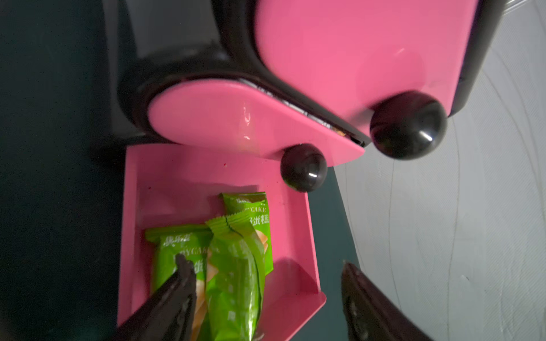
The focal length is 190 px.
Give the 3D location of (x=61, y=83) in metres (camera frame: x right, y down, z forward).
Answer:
(-0.128, -0.050, 0.113)

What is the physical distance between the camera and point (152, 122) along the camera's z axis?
7.1 centimetres

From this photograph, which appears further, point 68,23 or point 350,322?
point 68,23

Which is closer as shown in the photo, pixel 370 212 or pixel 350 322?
pixel 350 322

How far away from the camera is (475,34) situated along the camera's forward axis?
6.2 cm

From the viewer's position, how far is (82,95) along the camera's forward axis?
0.390ft

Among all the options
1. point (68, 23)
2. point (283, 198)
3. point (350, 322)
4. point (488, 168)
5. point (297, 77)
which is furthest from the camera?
point (488, 168)

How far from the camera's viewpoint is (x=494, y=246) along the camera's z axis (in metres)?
0.305

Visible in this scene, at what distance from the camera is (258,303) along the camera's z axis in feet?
0.369

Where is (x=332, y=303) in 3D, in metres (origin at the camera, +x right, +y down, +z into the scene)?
(0.082, 0.174, 0.275)

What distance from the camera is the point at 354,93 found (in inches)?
3.06

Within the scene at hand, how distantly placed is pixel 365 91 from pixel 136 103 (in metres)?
0.085

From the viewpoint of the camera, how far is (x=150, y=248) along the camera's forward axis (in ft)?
0.393

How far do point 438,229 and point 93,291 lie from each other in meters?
0.458

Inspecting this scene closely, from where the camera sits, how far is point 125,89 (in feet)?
0.202

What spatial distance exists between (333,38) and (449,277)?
0.449 meters

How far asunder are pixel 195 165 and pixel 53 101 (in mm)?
86
